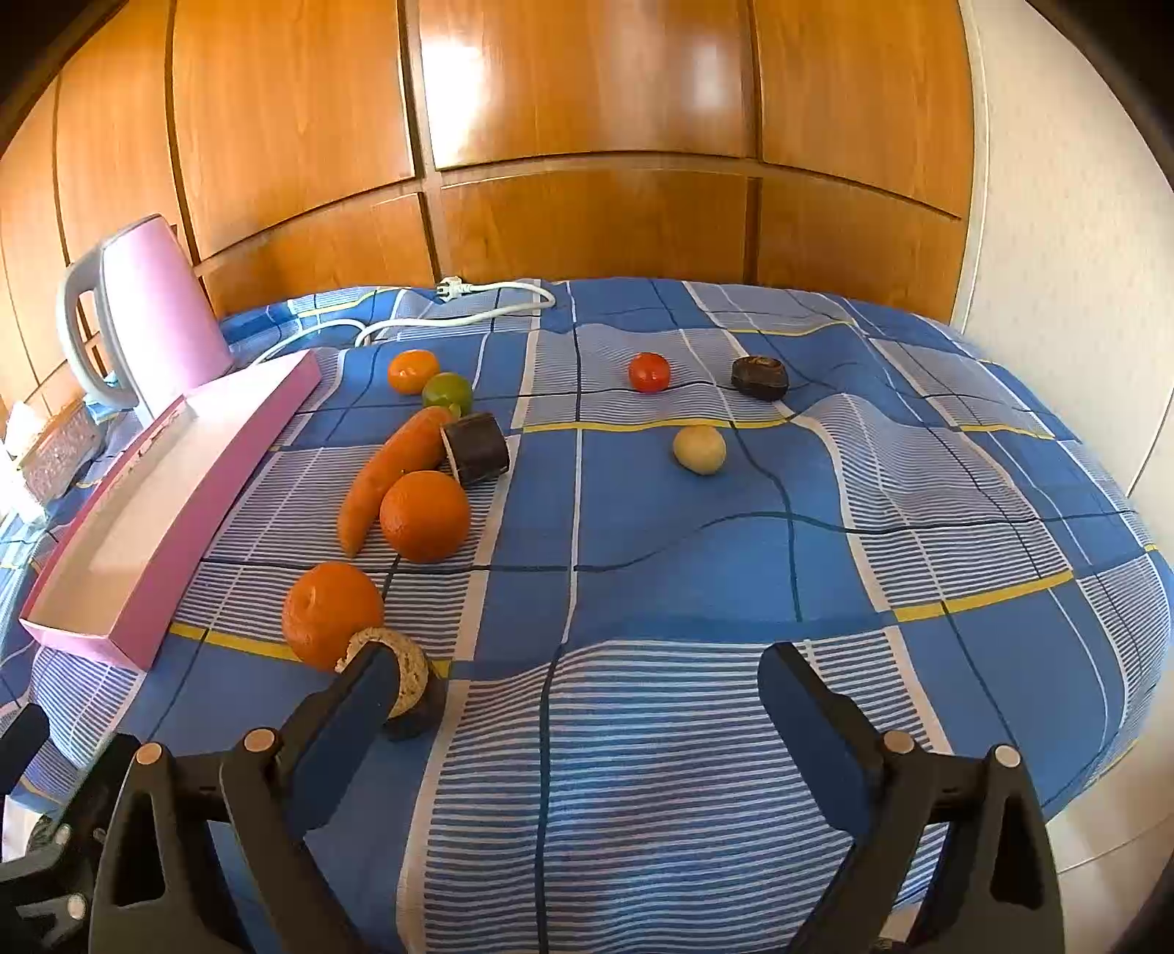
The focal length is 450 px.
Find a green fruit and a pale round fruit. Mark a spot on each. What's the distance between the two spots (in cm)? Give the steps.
Green fruit: pixel (448, 393), depth ≈ 26.6 cm
Pale round fruit: pixel (699, 450), depth ≈ 21.5 cm
Gap in the image plane ≈ 14.6 cm
Depth gap = 26.6 − 21.5 = 5.1 cm
Distance = √(gap in the image plane² + depth gap²) = √(14.6² + 5.1²) = 15.5 cm
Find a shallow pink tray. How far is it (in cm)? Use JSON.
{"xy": [243, 434], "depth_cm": 23.3}
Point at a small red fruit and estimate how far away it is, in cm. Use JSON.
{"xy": [650, 371], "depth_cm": 28.2}
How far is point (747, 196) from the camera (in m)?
0.420
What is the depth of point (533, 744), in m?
0.121
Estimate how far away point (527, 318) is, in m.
0.402
